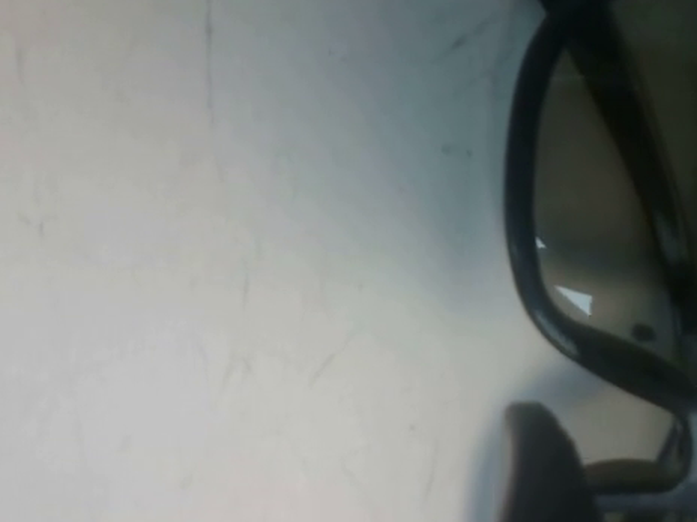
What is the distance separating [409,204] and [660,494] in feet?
0.20

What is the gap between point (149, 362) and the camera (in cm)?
14.6

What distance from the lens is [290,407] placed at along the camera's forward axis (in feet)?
0.50

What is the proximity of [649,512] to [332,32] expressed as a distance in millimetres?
89

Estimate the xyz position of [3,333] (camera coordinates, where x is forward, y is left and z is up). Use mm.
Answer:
(141, 53, -11)

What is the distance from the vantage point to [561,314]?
0.14m

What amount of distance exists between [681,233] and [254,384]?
2.83 inches

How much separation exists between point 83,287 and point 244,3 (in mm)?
49

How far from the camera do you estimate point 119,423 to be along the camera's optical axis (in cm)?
14.9

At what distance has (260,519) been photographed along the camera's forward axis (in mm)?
158

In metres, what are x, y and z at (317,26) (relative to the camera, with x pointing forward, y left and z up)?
(0.130, 0.004, 0.033)

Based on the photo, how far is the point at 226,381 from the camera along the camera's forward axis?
0.15 meters

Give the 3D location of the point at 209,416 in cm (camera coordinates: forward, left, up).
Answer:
(15.0, 2.3, -2.6)

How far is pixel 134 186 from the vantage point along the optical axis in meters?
0.14

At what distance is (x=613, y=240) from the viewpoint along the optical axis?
140mm

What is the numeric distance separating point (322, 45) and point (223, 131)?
0.062ft

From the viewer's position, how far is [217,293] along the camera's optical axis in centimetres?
14.3

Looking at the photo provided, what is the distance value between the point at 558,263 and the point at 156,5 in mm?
71
